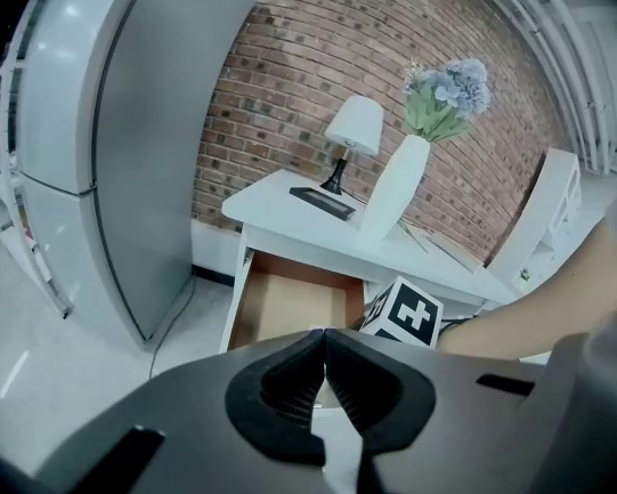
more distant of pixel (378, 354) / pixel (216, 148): Pixel (216, 148)
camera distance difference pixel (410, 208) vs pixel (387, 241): 507 millimeters
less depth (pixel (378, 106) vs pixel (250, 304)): Pixel (250, 304)
